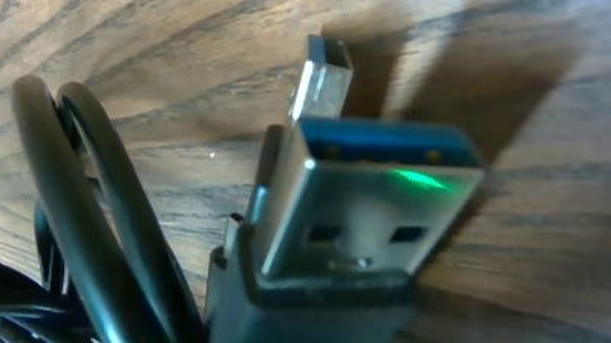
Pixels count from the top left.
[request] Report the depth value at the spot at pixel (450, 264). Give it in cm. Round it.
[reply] approx. 6cm
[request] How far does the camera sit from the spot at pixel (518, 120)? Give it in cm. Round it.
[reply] approx. 5cm
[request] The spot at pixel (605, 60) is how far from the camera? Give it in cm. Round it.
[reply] approx. 4cm
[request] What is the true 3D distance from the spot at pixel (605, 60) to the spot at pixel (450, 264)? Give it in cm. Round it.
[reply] approx. 3cm
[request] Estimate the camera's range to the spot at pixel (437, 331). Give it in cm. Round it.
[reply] approx. 7cm
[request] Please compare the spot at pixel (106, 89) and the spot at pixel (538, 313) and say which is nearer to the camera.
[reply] the spot at pixel (538, 313)
